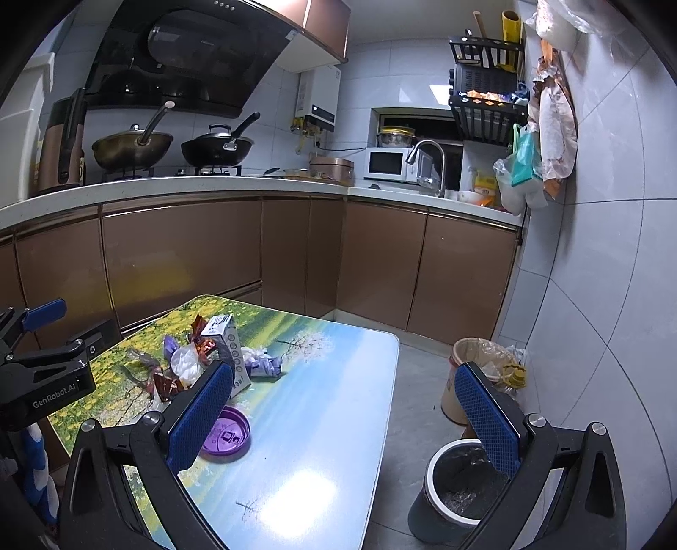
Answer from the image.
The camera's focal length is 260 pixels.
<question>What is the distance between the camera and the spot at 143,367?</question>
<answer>1.3 ft</answer>
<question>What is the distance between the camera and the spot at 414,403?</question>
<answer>3.2 ft</answer>
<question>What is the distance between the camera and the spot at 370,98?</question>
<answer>5.3 ft</answer>
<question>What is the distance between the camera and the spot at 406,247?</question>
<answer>4.2 ft</answer>
